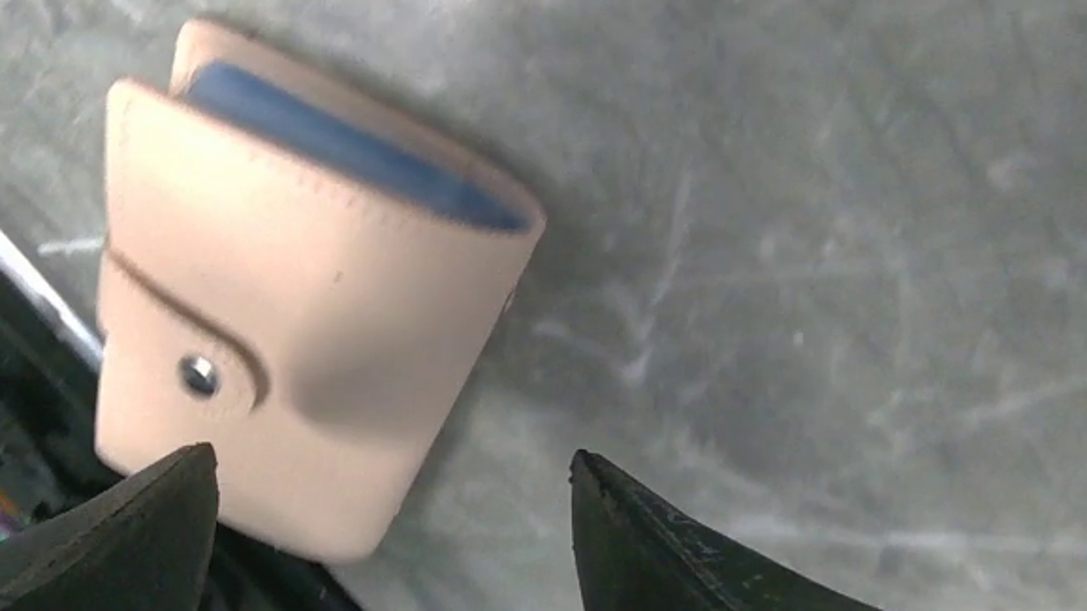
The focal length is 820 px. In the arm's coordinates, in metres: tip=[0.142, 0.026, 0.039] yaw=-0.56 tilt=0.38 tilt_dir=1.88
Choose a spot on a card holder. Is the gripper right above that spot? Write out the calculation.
Card holder: at (313, 262)
Where the gripper would land: (417, 412)
Error right in the image ≈ -0.018 m
Error up in the image ≈ 0.034 m
Image right, in the arm's axes = (cos(yaw), sin(yaw)) = (cos(-0.56), sin(-0.56)) = (0.847, -0.531)
Image up, in the arm's axes = (-sin(yaw), cos(yaw)) = (0.531, 0.847)
Move = error right × image right + error up × image up = -0.018 × (0.847, -0.531) + 0.034 × (0.531, 0.847) = (0.003, 0.038) m
New position = tip + move = (0.142, 0.026) + (0.003, 0.038) = (0.145, 0.064) m
Distance to move = √(0.003² + 0.038²) = 0.038 m
Lined up (within 0.02 m)? 0.038 ≥ 0.02, so no
